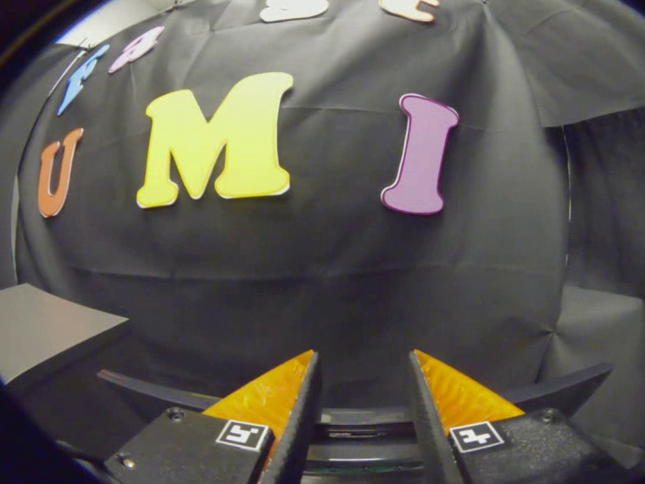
Now determine: the spot at 443,95 or the spot at 154,326, which is farther from the camera?
Answer: The spot at 154,326.
Let me know the depth of the spot at 392,230.
Answer: Maybe 54.3 centimeters.
Where along the depth axis is the spot at 553,85, counting from the camera?
Answer: The camera is 33.3 centimeters from the spot at 553,85.
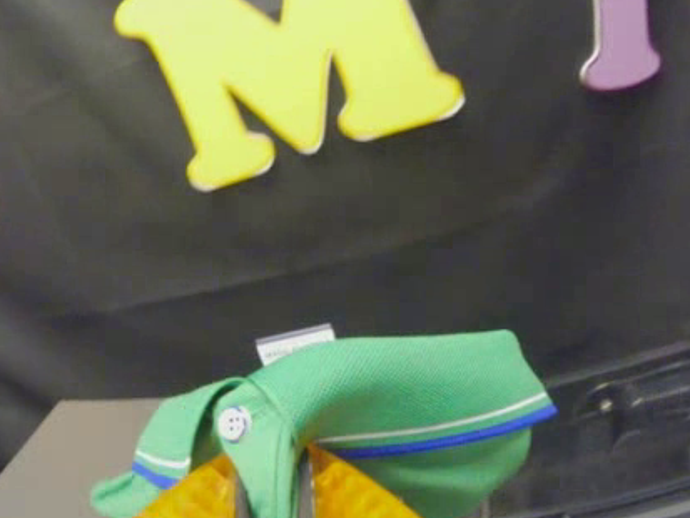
Now determine: the spot at 652,229 or the green polo shirt @ 391,411, which is farther from the camera?
Answer: The spot at 652,229.
Let me know the depth of the spot at 124,338.
Answer: Maybe 82.3 centimeters.
Where along the depth axis is the spot at 55,186, counting from the camera?
Answer: The camera is 68.0 centimeters from the spot at 55,186.
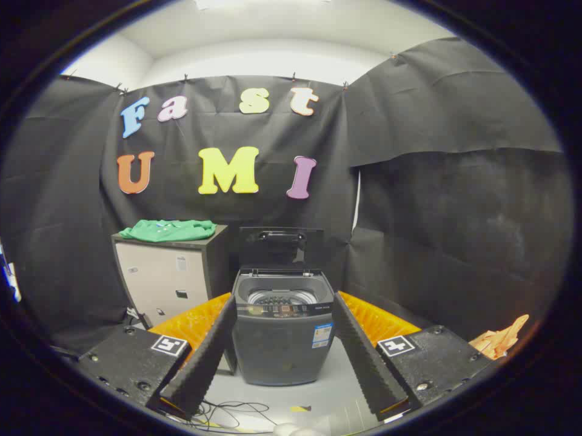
Now determine: the green shirt @ 168,230 or the spot at 318,152, which is farther from the camera?
Answer: The spot at 318,152.
Let me know the depth of the spot at 251,93.
Answer: Maybe 98.7 centimeters.
Where along the depth axis is the cabinet @ 167,278, counting from the camera?
Answer: The camera is 52.9 centimeters from the cabinet @ 167,278.
